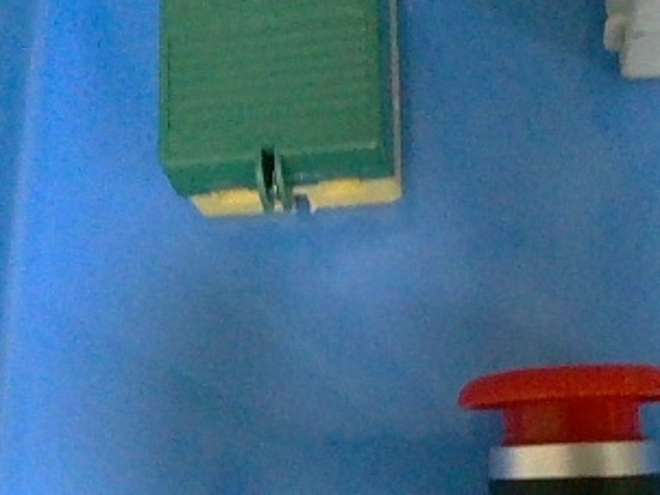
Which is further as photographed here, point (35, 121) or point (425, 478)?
point (35, 121)

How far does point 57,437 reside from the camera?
0.181 m

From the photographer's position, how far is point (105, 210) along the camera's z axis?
0.196 meters

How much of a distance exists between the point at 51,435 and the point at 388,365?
2.84 inches

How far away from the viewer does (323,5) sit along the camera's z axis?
0.166 metres

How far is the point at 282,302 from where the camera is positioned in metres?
0.180

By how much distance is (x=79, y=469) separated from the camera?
178 mm

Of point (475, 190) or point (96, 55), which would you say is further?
point (96, 55)

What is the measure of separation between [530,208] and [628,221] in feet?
0.064

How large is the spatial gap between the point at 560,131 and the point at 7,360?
0.412ft

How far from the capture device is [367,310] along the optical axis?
0.176 meters

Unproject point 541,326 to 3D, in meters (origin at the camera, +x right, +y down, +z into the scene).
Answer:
(0.041, 0.015, 0.166)

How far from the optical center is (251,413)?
0.572 ft

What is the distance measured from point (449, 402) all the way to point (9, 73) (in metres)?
0.123

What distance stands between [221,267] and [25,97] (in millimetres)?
63

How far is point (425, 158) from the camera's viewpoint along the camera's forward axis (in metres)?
0.183

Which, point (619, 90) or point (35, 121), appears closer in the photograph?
point (619, 90)

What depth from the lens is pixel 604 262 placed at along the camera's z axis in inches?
6.61

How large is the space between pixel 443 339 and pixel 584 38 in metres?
0.071

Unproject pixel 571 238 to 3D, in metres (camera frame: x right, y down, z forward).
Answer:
(0.048, -0.002, 0.171)

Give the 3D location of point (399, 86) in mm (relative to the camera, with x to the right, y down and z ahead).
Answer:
(15, -34, 189)
